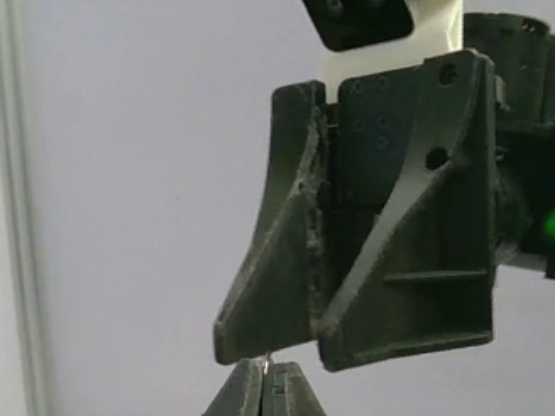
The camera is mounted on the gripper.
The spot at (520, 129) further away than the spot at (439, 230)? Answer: Yes
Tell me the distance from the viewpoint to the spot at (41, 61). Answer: Around 94.1cm
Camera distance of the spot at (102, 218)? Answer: Around 93.1cm
